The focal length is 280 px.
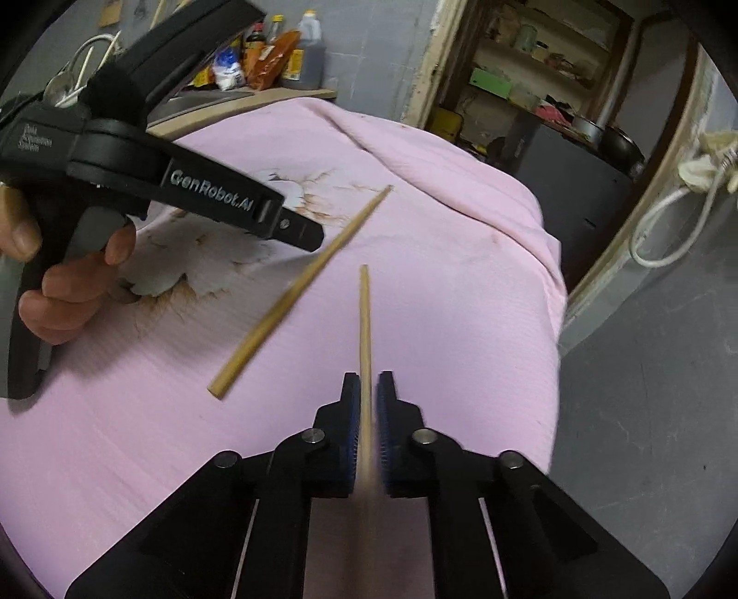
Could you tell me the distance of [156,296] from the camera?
133 millimetres

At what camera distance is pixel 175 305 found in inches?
5.36

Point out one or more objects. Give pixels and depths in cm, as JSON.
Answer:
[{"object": "shorter chopstick", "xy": [365, 332], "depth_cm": 15.0}, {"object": "longer chopstick", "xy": [300, 292], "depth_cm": 16.1}]

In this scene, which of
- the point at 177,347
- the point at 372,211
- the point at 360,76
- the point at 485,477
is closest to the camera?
the point at 485,477

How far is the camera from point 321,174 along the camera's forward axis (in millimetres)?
252

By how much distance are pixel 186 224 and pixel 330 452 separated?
7.44 inches

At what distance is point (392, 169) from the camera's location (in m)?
0.289

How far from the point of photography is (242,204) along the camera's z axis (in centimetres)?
8.5

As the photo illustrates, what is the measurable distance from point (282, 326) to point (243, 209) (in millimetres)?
72

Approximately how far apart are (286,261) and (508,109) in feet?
6.538

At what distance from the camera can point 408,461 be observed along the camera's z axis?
74mm

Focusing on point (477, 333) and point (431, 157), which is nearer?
point (477, 333)

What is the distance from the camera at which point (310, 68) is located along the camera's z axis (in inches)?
21.21

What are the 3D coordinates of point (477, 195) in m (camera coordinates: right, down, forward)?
(0.119, -0.120, 0.270)

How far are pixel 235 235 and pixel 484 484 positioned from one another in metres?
0.198

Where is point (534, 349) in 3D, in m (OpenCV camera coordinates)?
(0.111, 0.028, 0.163)

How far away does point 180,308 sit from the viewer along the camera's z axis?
0.447ft

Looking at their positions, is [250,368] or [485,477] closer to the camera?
[485,477]
